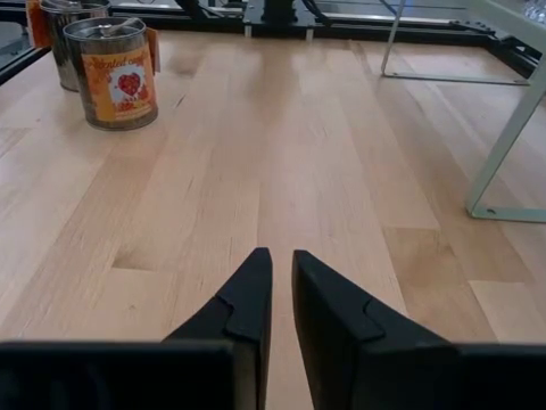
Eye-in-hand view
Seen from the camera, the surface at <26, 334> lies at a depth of 19.5 cm.
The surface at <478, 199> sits 30.0 cm from the camera.
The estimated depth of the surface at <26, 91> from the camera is 42.5 cm.
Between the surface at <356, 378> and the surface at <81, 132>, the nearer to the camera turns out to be the surface at <356, 378>.
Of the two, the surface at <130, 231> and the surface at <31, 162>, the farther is the surface at <31, 162>.
